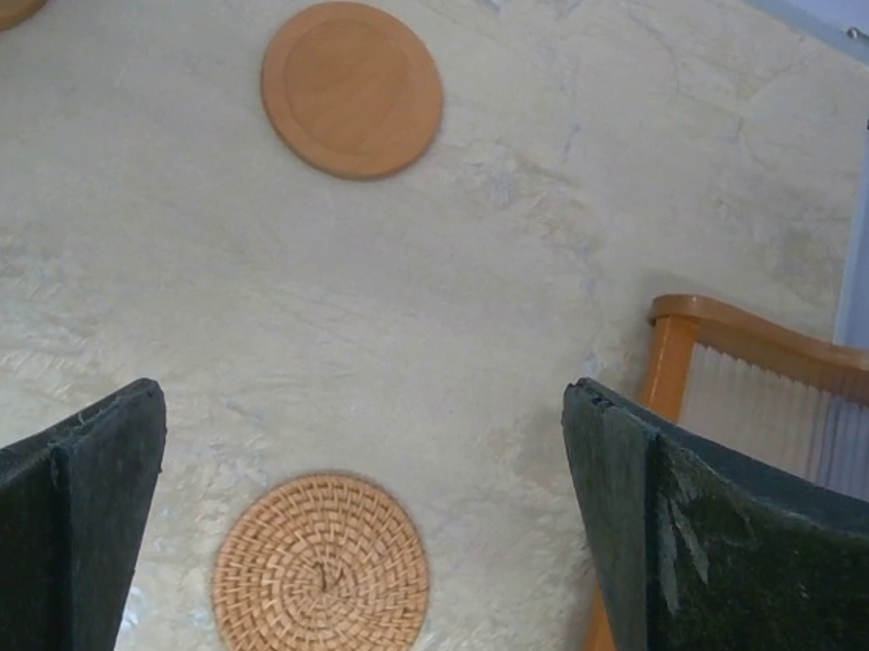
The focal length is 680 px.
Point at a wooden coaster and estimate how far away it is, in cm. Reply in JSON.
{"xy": [350, 78], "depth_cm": 33.1}
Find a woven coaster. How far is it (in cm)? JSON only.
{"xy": [318, 586], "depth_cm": 30.0}
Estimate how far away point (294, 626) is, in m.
0.296
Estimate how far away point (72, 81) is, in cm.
30.1
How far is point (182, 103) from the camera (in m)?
0.314
